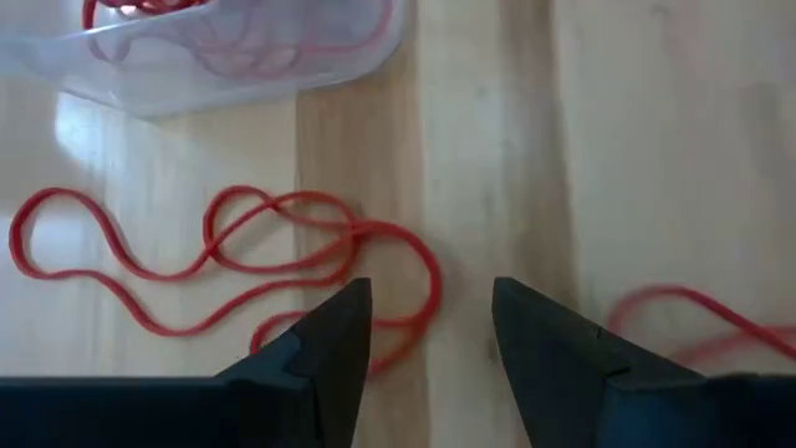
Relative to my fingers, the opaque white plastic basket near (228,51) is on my left.
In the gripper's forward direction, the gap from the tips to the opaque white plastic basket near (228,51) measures 6 centimeters.
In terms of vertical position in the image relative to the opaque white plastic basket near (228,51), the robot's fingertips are further down.
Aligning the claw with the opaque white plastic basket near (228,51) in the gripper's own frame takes 7 centimeters left and 7 centimeters up.
